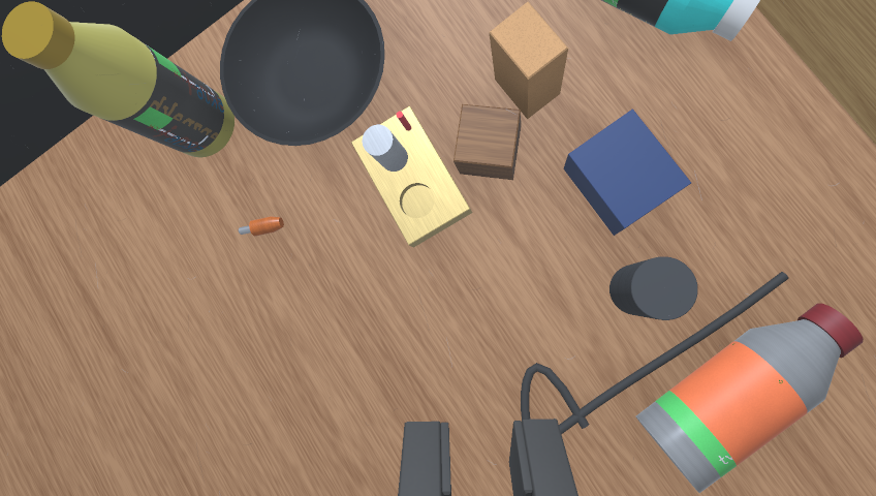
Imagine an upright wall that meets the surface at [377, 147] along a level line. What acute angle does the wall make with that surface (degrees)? 90
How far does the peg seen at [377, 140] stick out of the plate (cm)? 4.4
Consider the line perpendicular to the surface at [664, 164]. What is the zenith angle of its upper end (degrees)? 0
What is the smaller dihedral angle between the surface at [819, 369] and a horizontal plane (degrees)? 30
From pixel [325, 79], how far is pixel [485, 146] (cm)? 14.2
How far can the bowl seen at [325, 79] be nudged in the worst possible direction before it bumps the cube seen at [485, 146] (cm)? 6.2
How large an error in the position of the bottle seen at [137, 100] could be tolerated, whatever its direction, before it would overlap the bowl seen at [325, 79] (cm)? 0.9
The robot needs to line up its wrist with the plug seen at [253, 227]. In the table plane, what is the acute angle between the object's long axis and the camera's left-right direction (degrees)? 10
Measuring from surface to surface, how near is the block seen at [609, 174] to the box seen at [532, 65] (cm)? 4.4
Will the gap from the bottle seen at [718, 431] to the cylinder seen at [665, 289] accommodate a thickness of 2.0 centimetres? Yes
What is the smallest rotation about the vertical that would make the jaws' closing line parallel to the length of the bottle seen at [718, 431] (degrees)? 37
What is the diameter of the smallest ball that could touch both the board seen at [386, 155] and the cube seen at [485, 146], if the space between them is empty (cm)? 0.6
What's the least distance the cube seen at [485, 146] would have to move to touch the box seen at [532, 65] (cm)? 0.7
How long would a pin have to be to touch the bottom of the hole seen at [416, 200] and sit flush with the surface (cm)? 0.8
